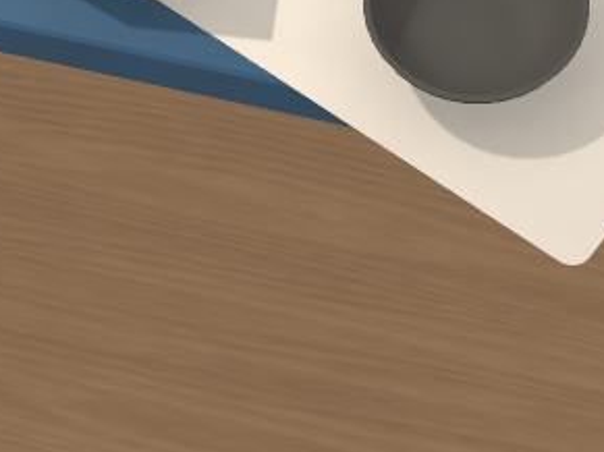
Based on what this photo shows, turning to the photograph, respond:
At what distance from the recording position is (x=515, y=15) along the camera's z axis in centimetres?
127.1

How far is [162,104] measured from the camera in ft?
6.83

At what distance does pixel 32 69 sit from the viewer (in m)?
2.10

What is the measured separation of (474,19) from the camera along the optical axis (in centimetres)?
127.0

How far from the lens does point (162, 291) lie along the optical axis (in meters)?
2.02

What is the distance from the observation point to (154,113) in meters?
2.08

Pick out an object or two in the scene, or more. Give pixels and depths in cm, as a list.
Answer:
- bowl [476, 5]: 127.4 cm
